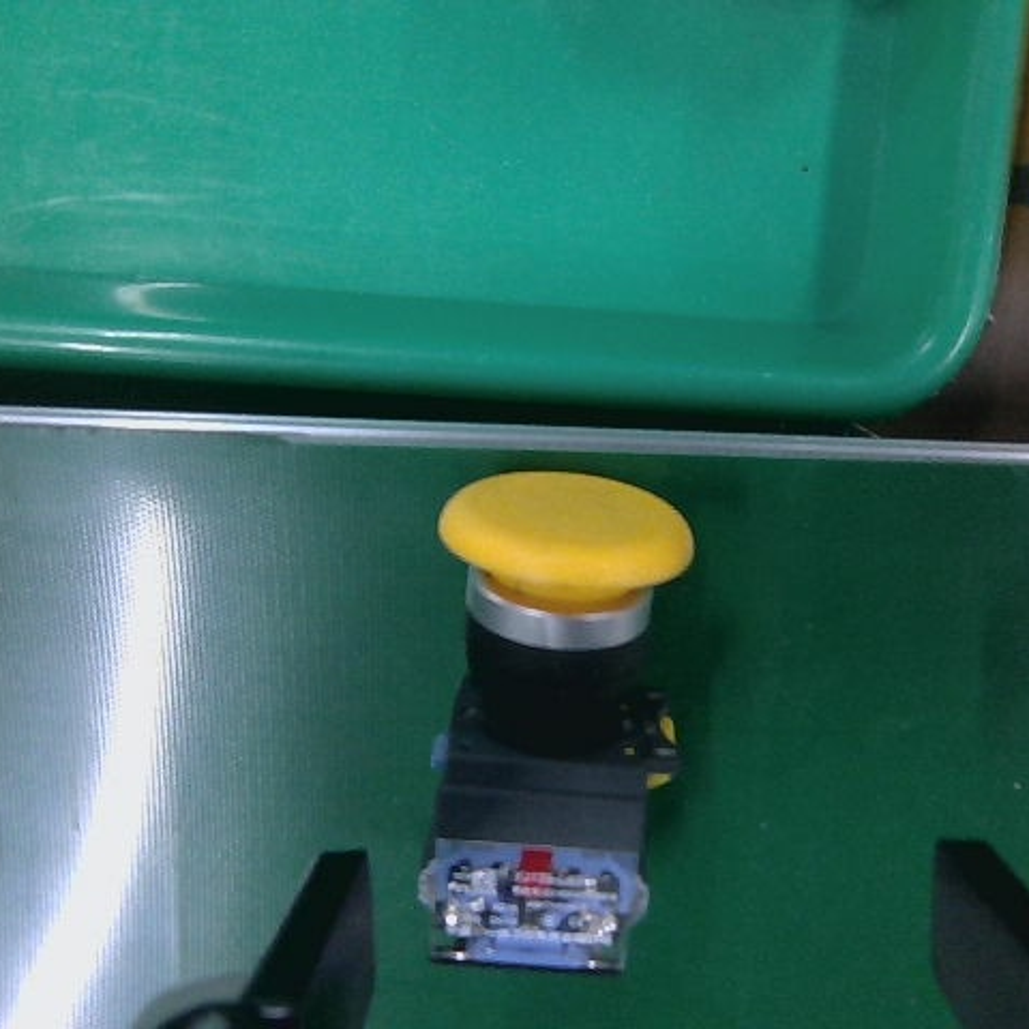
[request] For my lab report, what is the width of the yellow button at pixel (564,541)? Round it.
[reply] Around 4 centimeters.
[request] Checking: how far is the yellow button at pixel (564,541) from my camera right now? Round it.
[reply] Around 15 centimeters.
